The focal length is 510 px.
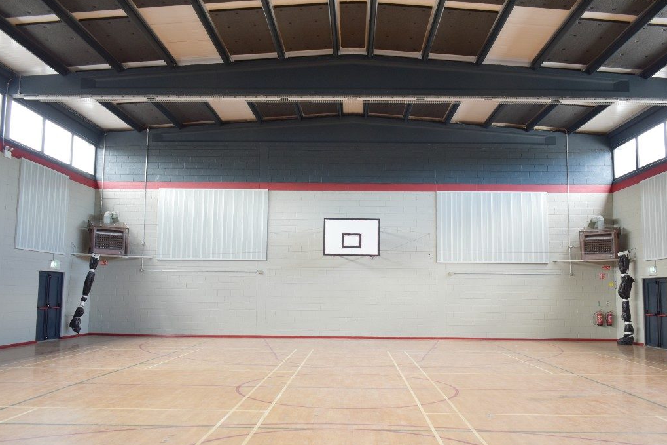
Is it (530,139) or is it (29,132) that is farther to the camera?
(530,139)

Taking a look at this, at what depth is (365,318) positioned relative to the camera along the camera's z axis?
15807 millimetres

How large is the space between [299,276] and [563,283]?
8340mm

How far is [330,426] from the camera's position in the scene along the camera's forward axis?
5.58 m

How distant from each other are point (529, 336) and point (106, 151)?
48.5 ft

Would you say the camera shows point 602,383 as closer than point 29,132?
Yes

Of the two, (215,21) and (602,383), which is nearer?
(602,383)

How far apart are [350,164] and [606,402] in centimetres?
1093

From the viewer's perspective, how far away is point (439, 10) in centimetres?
1018

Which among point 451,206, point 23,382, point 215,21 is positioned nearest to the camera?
point 23,382

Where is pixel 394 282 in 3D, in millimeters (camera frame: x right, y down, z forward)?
(1923, 1881, 15896)

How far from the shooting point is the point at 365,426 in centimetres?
558

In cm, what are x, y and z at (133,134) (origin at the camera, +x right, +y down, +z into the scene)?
(-649, -285, 1667)

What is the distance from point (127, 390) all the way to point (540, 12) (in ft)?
32.8

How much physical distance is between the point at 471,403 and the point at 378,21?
325 inches

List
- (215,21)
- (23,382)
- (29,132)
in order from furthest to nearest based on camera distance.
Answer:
(29,132)
(215,21)
(23,382)

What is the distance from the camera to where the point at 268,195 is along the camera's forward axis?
1635 cm

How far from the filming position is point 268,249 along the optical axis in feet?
53.0

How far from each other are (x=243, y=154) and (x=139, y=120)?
11.0 ft

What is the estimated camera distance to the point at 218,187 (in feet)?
53.9

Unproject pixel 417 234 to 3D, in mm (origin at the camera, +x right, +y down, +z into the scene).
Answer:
(2695, 399, 16081)

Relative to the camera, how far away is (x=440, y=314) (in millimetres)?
15774

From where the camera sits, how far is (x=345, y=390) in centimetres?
758
